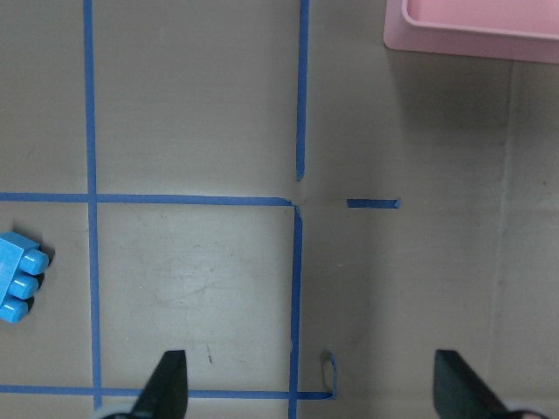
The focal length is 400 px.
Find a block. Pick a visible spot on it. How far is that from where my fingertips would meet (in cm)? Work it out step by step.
Where the fingertips would meet: at (313, 356), depth: about 16.0 cm
Block: at (22, 259), depth: about 45.1 cm
Forward = object depth - fingertip depth = 45.1 - 16.0 = 29.1 cm
Right of the fingertips: about -30.2 cm
Down from the fingertips: about -0.3 cm
Distance = sqrt(forward^2 + right^2 + down^2) = sqrt(29.1^2 + (-30.2)^2 + (-0.3)^2) = 41.9 cm
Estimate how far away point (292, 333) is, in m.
0.49
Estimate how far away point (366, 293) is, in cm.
48.6
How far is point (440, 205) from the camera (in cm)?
47.4
